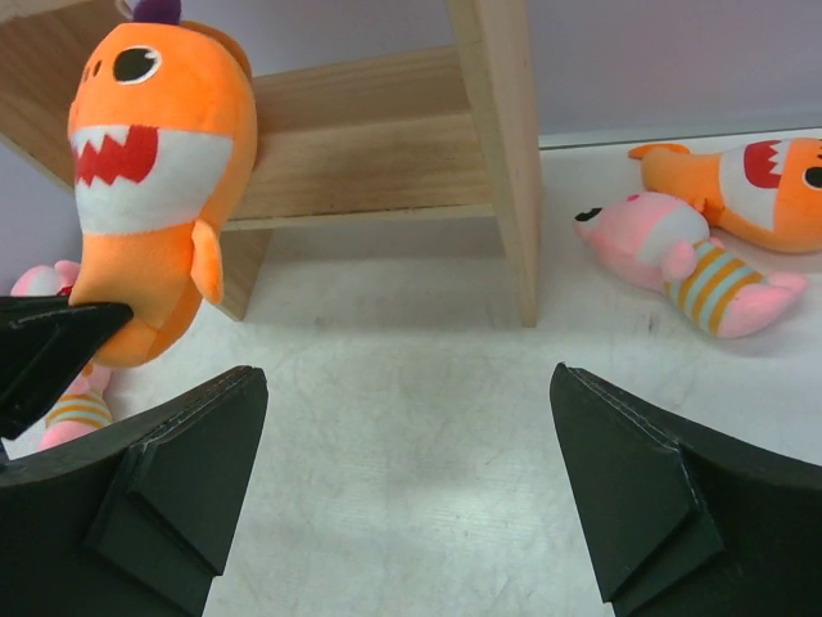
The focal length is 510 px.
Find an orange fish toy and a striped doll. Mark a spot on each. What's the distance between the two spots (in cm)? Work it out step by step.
Orange fish toy: at (163, 109), depth ≈ 23.1 cm
Striped doll: at (649, 238), depth ≈ 47.0 cm
Gap across the image ≈ 33.9 cm
Depth gap = 47.0 - 23.1 = 23.9 cm
Distance = √(gap across the image² + depth gap²) = √(33.9² + 23.9²) = 41.5 cm
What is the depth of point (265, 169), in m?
0.476
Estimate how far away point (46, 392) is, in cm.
26.5
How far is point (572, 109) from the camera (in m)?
0.649
